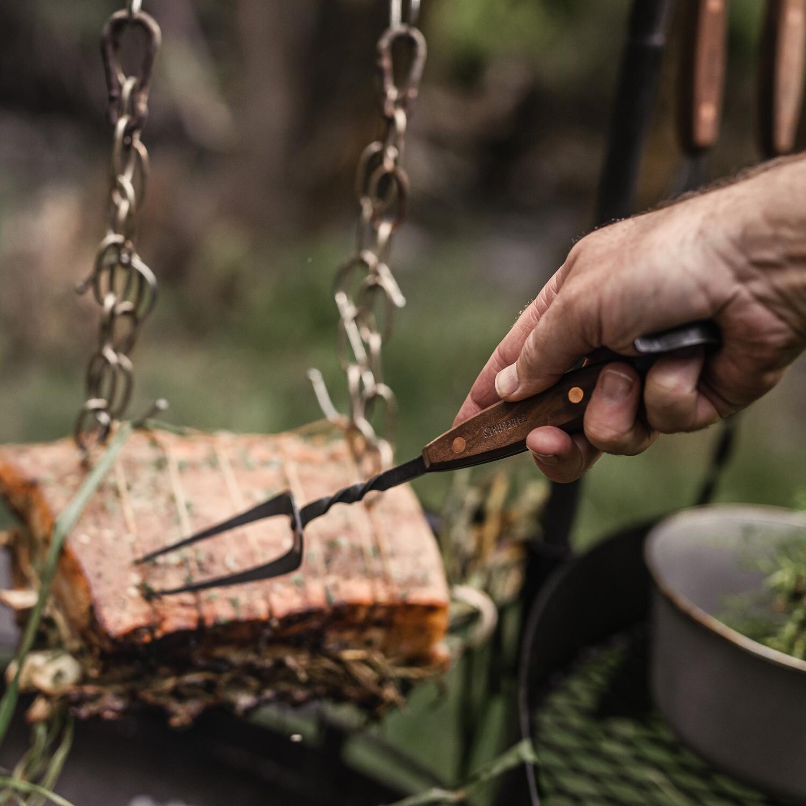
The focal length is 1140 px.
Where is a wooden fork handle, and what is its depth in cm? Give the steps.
Pixel: (551, 404)
Edge pixels: (427, 465), (712, 325)
Apparent span = √((712 − 427)² + (465 − 325)²) = 318 px
Real span ≈ 14.3 cm
Distance = focal length × real span ÷ apparent span = 1140 × 14.3 ÷ 318 = 51.3 cm
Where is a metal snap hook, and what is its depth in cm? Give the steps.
Pixel: (115, 67)
Edge pixels: (131, 0), (131, 127)
Apparent span = 127 − 0 = 127 px
Real span ≈ 7.0 cm
Distance = focal length × real span ÷ apparent span = 1140 × 7.0 ÷ 127 = 62.8 cm
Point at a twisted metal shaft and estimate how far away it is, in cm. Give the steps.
Pixel: (362, 490)
Edge pixels: (300, 516), (424, 464)
Apparent span = √((424 − 300)² + (516 − 464)²) = 134 px
Real span ≈ 6.6 cm
Distance = focal length × real span ÷ apparent span = 1140 × 6.6 ÷ 134 = 56.1 cm
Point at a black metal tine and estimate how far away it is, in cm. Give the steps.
Pixel: (233, 522)
Edge pixels: (135, 561), (294, 501)
Apparent span = √((294 − 135)² + (561 − 501)²) = 170 px
Real span ≈ 9.5 cm
Distance = focal length × real span ÷ apparent span = 1140 × 9.5 ÷ 170 = 63.7 cm
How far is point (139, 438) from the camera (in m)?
0.749
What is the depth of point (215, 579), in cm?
67.8
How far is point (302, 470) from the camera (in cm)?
76.6
